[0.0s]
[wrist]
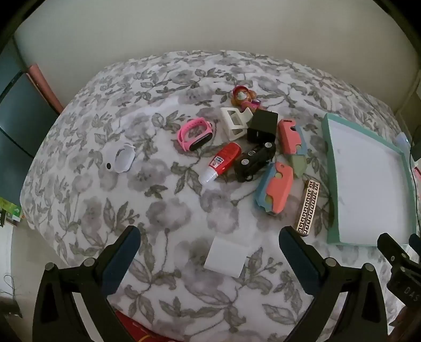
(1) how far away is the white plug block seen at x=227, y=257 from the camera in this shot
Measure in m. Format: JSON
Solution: {"value_m": 0.160}
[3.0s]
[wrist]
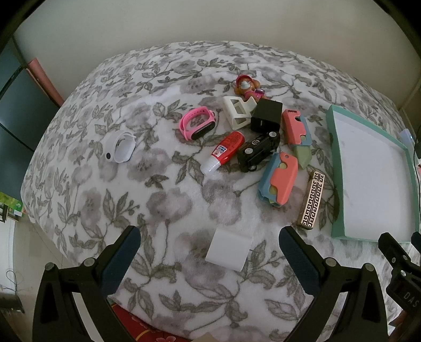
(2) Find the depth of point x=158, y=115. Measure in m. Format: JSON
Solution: {"value_m": 0.282}
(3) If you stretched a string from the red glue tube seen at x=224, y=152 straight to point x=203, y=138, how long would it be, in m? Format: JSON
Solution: {"value_m": 0.052}
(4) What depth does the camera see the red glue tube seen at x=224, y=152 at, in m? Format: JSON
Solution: {"value_m": 0.214}
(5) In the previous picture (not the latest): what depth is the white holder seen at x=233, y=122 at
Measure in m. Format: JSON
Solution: {"value_m": 0.246}
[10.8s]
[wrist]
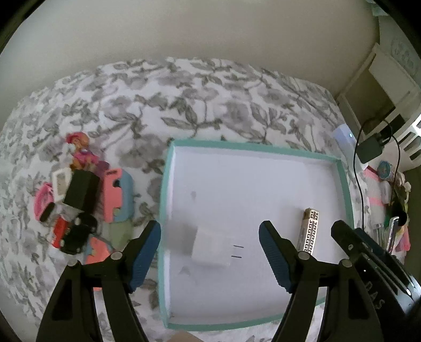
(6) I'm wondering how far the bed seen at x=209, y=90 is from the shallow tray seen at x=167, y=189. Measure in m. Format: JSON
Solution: {"value_m": 0.210}
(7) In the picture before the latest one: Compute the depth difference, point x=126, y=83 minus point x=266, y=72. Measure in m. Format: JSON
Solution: {"value_m": 0.068}
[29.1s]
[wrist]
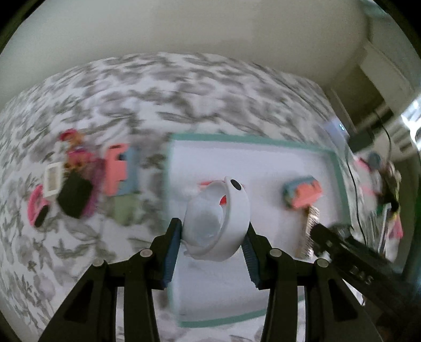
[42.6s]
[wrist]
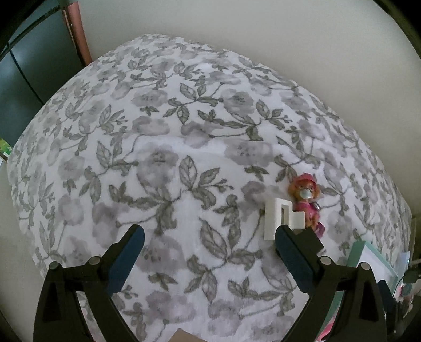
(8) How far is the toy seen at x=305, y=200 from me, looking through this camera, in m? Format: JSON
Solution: {"value_m": 0.195}
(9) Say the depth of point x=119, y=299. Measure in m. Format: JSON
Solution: {"value_m": 0.143}
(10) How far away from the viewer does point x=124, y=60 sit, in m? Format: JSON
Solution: {"value_m": 0.345}
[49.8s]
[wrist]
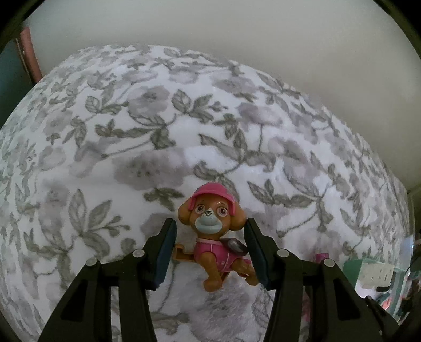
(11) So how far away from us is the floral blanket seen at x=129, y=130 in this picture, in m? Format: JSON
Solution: {"value_m": 0.176}
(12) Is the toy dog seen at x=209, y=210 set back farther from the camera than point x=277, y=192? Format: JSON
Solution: {"value": false}
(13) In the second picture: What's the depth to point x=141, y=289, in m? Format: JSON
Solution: {"value_m": 0.162}
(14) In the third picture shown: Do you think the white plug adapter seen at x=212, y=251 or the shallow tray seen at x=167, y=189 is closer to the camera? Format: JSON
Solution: {"value": "white plug adapter"}
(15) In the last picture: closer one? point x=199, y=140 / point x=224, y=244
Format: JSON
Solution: {"value": "point x=224, y=244"}
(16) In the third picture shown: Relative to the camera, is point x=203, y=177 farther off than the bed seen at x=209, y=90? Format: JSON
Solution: {"value": false}
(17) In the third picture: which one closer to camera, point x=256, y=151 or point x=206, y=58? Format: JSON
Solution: {"value": "point x=256, y=151"}
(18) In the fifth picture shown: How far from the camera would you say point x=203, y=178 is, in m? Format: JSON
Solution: {"value_m": 0.220}
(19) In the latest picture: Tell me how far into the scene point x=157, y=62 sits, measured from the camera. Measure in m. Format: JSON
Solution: {"value_m": 0.255}
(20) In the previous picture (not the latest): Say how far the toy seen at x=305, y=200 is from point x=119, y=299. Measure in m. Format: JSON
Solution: {"value_m": 0.289}
